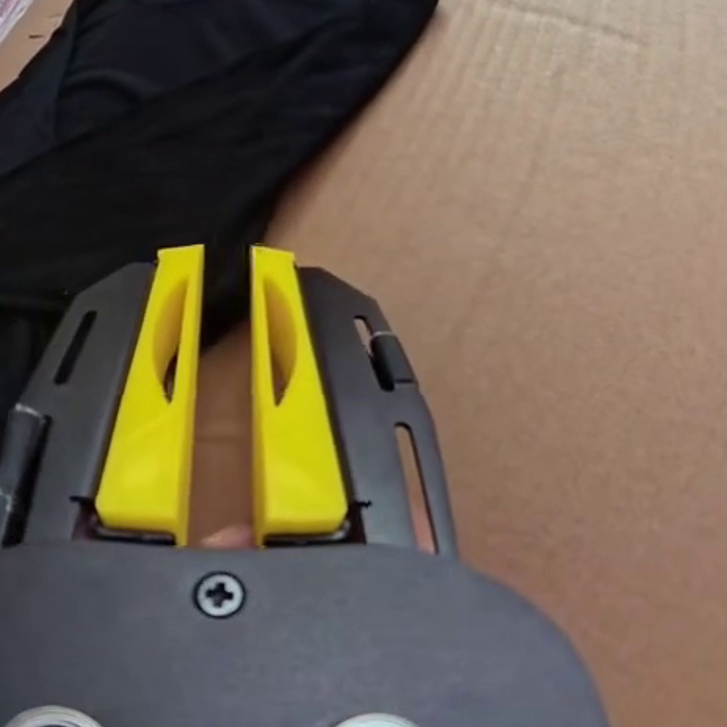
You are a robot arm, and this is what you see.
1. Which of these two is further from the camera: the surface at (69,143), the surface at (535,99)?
The surface at (69,143)
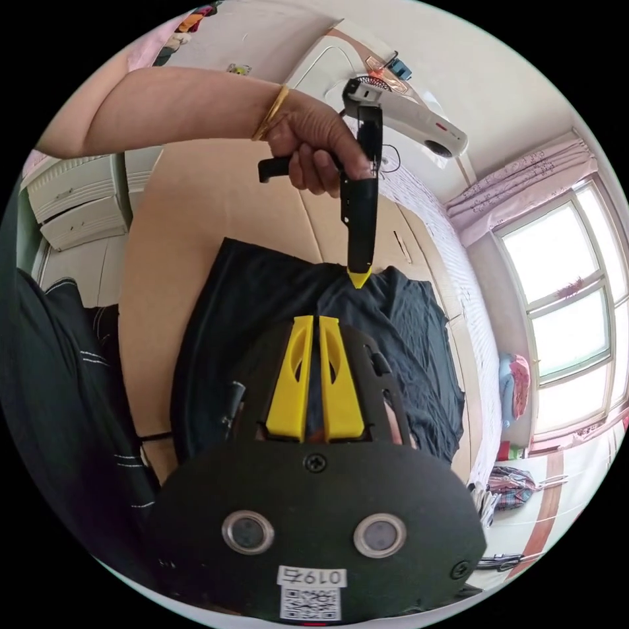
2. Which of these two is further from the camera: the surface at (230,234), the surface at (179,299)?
The surface at (230,234)
